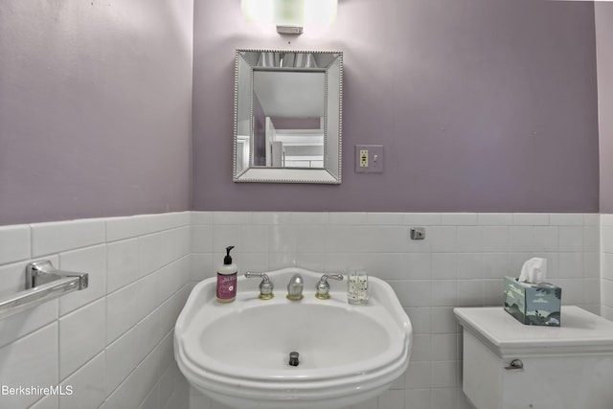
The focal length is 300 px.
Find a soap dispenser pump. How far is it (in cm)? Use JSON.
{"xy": [227, 279], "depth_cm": 92.8}
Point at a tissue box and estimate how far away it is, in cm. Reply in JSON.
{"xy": [533, 302], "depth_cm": 89.5}
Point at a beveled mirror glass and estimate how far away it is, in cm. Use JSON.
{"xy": [287, 116], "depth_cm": 103.6}
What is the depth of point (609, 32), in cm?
106.9
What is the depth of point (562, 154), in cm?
108.3
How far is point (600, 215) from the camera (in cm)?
107.7
